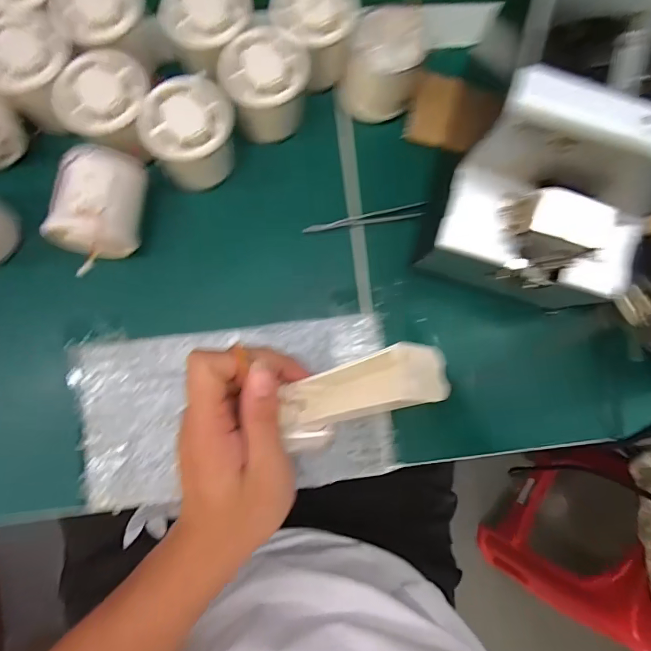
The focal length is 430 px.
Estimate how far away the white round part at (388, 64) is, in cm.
33.6
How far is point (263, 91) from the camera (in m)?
0.300
